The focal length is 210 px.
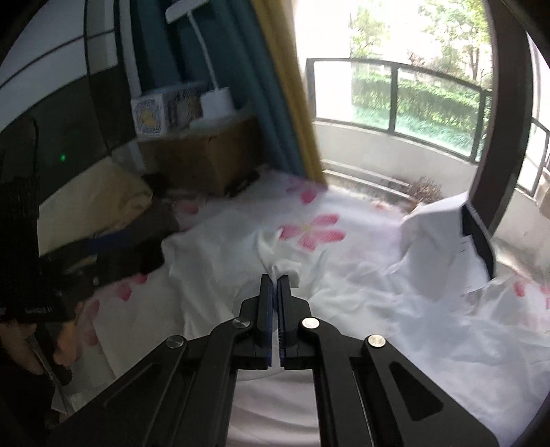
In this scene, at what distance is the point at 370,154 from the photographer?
1562 millimetres

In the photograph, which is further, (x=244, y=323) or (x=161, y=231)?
(x=161, y=231)

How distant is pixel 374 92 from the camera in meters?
1.296

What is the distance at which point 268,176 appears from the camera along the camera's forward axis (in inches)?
16.96

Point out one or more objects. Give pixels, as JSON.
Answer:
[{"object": "white garment", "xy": [285, 266]}]

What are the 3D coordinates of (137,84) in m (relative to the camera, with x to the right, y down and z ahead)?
(-0.358, -0.379, 0.373)

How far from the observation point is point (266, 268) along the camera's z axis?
0.262 meters

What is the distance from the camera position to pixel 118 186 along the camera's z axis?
27.9 centimetres

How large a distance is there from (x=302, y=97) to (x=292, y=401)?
1.199 ft

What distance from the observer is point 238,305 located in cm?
22.3

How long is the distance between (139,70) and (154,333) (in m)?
0.609

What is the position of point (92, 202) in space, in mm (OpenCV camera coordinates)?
(-286, -42, 242)

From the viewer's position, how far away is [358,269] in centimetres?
24.7

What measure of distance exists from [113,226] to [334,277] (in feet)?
1.040

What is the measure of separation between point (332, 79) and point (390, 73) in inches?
20.30

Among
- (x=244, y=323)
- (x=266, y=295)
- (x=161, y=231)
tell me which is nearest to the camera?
(x=244, y=323)

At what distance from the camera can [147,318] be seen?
211mm

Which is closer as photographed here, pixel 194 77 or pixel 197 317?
pixel 197 317
